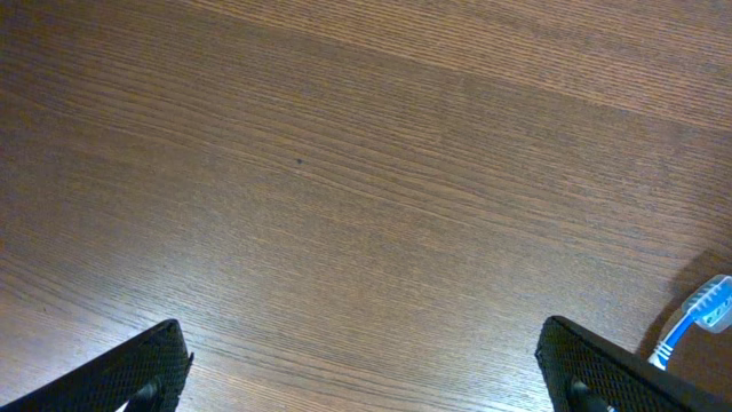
- How far is the toothbrush at pixel column 707, row 304 displaced sideways from the gripper fingers (mm)?
= right by 232
- What's the depth to the toothbrush at pixel column 707, row 304 (mm)?
= 250
